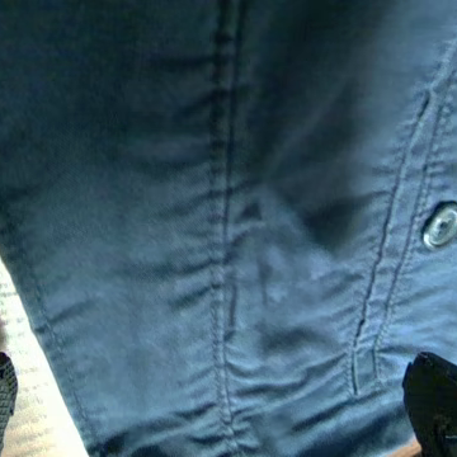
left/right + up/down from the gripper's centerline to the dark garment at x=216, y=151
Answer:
Move the gripper 0.2 cm right and 4.9 cm up.
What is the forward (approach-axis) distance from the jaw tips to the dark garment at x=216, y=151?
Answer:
1.2 cm in the pointing direction.
